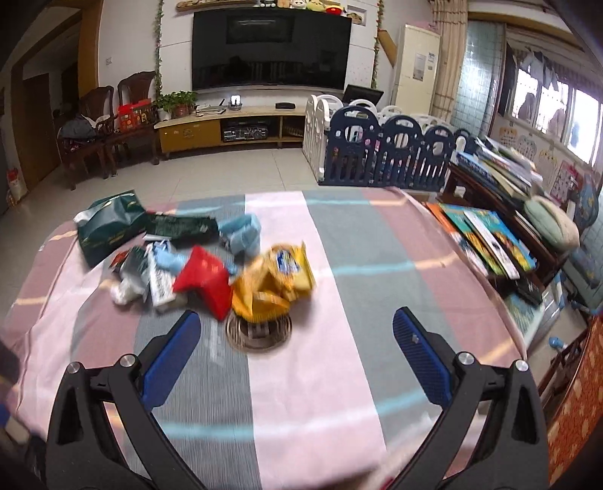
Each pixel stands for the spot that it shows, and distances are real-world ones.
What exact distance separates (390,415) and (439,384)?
0.193 m

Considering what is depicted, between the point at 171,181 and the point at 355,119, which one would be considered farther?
the point at 171,181

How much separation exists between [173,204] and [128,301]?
272 mm

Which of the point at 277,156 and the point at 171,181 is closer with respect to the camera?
the point at 171,181

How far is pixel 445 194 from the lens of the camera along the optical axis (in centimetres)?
68.0

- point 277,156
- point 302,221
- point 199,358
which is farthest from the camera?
point 277,156

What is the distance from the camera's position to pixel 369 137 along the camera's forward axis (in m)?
1.398

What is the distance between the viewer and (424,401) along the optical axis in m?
0.195

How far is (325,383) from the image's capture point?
0.221 meters

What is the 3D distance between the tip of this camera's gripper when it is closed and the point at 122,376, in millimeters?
99

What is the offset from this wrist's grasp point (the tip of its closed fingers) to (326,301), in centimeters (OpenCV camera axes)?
(3.7, 4.1, 17.9)

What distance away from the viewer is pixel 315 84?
2114mm

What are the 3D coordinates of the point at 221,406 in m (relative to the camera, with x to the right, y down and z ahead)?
(-0.080, 0.169, 0.190)

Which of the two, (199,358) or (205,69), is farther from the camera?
(205,69)

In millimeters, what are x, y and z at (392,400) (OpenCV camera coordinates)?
(105, 175, 201)

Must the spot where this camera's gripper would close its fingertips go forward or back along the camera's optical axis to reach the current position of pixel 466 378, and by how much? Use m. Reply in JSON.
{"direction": "back", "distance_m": 0.078}

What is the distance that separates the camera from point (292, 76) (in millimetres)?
2000

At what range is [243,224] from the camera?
0.338m

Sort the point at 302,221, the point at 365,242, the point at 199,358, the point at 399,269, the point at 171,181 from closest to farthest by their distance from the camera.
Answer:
the point at 199,358, the point at 399,269, the point at 365,242, the point at 302,221, the point at 171,181

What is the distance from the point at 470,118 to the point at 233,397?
3145 millimetres

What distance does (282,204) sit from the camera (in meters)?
0.484

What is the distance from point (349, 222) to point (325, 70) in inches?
95.80

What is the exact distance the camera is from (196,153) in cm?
206.3

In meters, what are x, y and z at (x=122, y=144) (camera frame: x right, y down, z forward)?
(-2.008, -1.149, 1.891)

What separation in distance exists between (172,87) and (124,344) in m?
2.644

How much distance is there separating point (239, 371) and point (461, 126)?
318.0 centimetres

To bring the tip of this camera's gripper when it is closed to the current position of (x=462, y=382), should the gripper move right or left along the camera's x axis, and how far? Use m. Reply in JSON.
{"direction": "right", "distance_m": 0.052}
